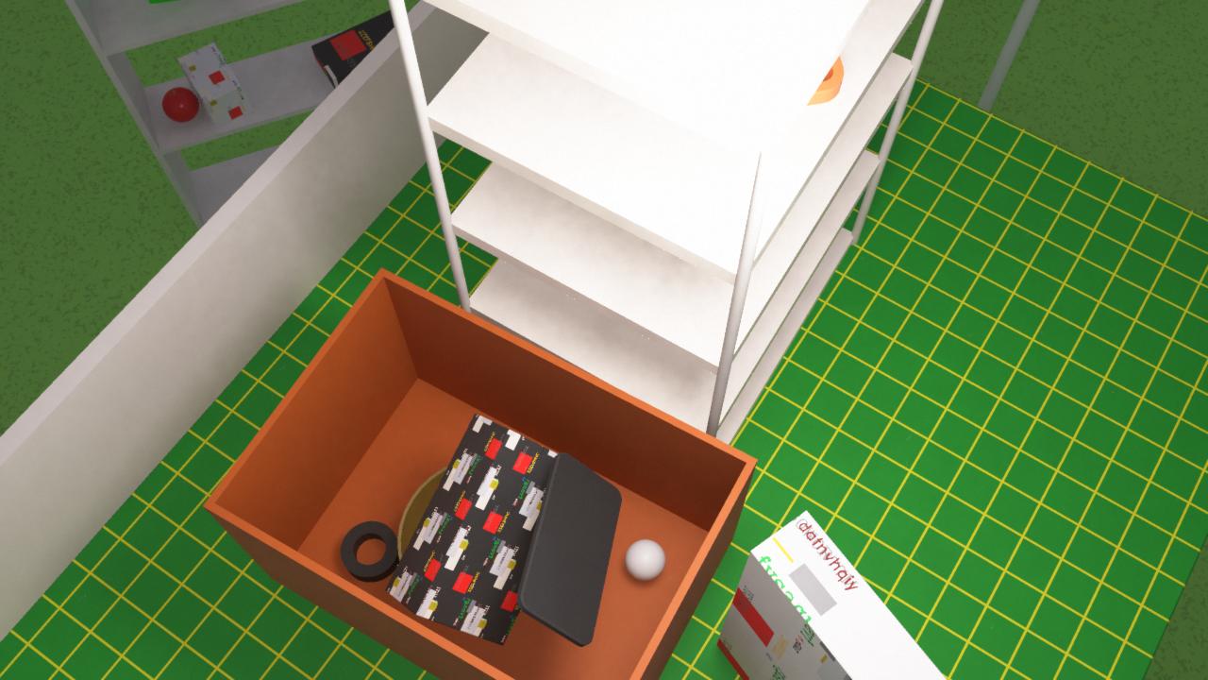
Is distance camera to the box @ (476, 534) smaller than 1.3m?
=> Yes.
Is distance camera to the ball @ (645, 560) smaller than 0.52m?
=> No.
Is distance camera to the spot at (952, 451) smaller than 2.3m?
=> Yes.
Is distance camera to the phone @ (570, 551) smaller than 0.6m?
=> No.
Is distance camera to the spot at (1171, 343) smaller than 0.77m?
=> No.
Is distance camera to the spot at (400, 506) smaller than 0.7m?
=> No.
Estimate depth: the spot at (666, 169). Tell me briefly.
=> Looking through the camera, the spot at (666, 169) is about 0.834m away.
